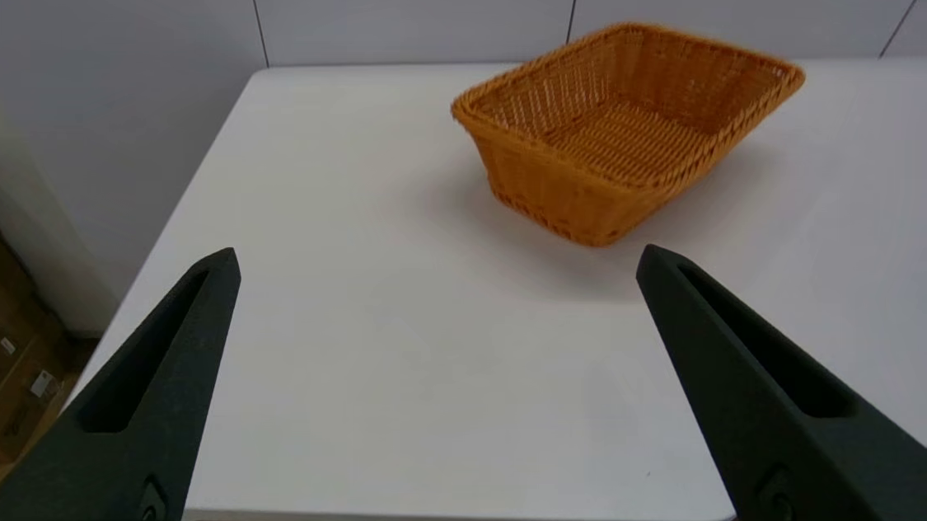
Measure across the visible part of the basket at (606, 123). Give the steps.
Actual size ≈ 28.5 cm
Edges: (493, 191), (759, 53)
Apparent size = √((759 - 493)² + (191 - 53)²) = 300 px
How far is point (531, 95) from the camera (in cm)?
50.8
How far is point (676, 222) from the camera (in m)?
0.470
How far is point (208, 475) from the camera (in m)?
0.314
